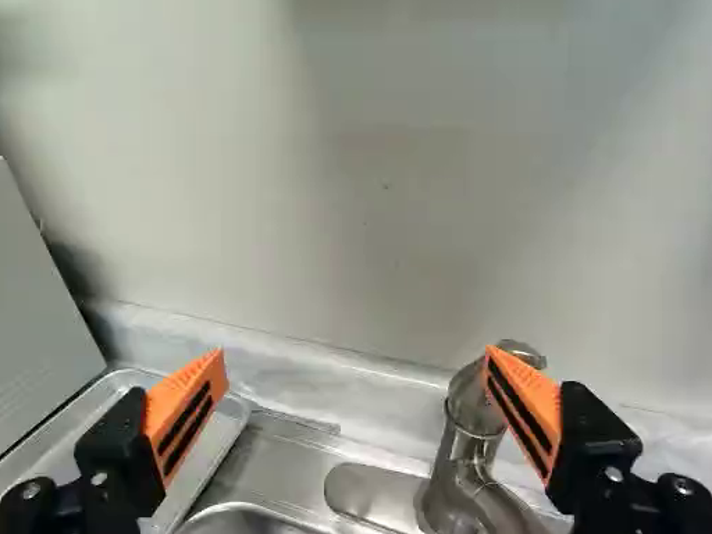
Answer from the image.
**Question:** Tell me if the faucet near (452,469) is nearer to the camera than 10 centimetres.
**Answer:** No

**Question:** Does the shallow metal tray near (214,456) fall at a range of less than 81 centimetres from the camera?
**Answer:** Yes

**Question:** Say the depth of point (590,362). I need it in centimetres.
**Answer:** Roughly 32.5 centimetres

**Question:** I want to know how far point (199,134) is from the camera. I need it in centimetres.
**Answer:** Roughly 32.9 centimetres

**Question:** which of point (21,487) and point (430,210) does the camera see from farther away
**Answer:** Point (430,210)

